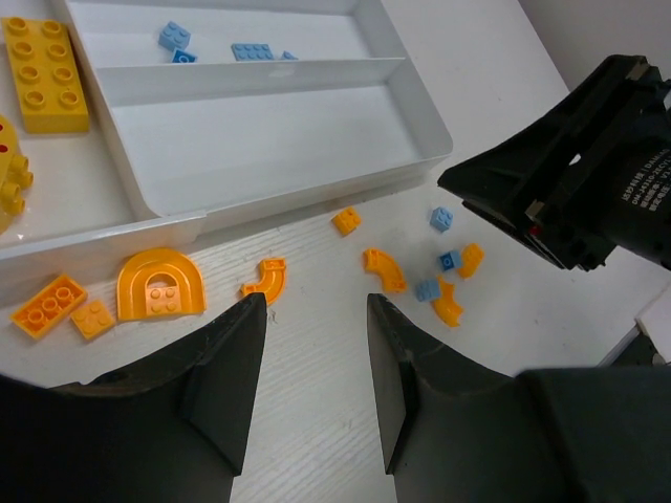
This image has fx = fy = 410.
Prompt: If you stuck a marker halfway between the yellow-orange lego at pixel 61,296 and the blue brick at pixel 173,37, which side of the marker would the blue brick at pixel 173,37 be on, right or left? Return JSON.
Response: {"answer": "right"}

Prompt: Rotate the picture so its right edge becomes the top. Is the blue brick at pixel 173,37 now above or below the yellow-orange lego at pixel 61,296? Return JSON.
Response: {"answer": "above"}

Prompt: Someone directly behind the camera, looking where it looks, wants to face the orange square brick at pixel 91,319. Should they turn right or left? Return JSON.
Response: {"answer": "left"}

